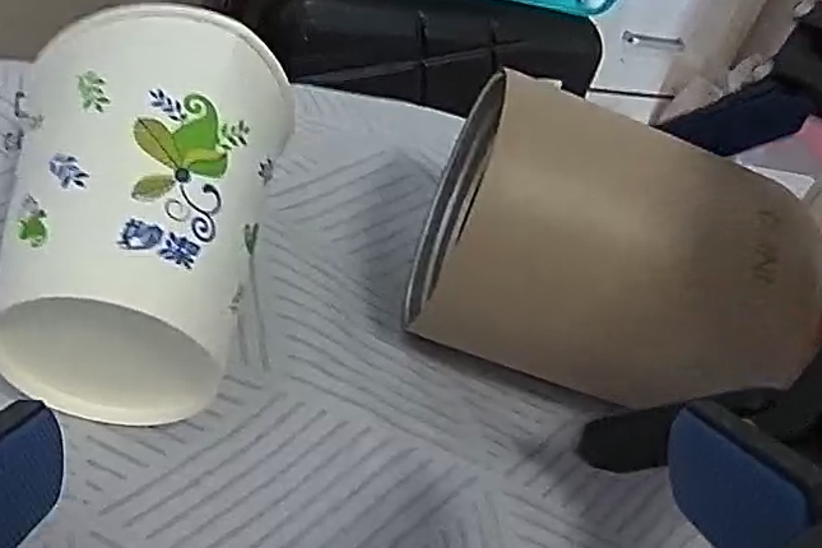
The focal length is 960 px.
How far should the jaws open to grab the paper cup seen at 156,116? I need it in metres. Roughly 0.054 metres.
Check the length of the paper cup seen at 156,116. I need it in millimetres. 99 millimetres end to end.
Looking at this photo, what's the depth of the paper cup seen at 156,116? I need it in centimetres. Somewhere near 20.4 centimetres.
